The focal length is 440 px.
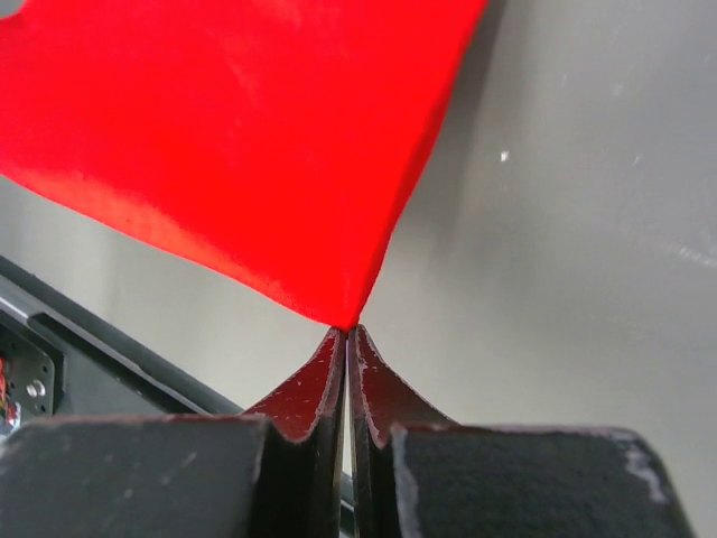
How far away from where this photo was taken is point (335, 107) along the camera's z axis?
17.3 cm

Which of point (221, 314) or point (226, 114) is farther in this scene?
point (221, 314)

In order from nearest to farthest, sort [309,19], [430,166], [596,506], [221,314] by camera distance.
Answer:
[596,506], [309,19], [430,166], [221,314]

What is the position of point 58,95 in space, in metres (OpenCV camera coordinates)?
(-0.139, -0.081, 0.205)

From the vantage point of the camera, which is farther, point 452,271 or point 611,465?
point 452,271

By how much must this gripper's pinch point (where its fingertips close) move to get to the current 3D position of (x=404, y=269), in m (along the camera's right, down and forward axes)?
(0.029, -0.019, 0.063)

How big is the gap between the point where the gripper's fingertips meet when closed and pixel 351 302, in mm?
11

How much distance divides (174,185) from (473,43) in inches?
5.44

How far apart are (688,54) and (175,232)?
0.666 feet

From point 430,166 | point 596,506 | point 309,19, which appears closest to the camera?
point 596,506

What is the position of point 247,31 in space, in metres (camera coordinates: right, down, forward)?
(-0.045, -0.101, 0.186)

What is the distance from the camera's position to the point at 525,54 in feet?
0.557

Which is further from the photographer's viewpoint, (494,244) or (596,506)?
(494,244)

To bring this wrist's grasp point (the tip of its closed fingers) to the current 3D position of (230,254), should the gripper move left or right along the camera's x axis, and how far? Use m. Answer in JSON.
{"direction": "left", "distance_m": 0.045}

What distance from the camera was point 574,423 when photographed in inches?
7.67

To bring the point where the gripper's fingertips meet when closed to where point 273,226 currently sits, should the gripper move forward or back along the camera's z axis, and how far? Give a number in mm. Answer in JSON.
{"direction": "forward", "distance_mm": 23}

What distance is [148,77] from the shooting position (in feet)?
0.659

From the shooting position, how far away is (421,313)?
8.41 inches

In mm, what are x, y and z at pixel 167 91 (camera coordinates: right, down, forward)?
(-85, -81, 199)

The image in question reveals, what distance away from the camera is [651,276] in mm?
170

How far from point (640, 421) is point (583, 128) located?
0.418ft

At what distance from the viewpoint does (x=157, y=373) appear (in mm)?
312

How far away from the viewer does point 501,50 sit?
0.173m

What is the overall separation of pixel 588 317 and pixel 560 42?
0.111 m

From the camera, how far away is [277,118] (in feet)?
0.601

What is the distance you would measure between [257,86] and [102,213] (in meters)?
0.088

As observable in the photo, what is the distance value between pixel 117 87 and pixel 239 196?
8.7cm
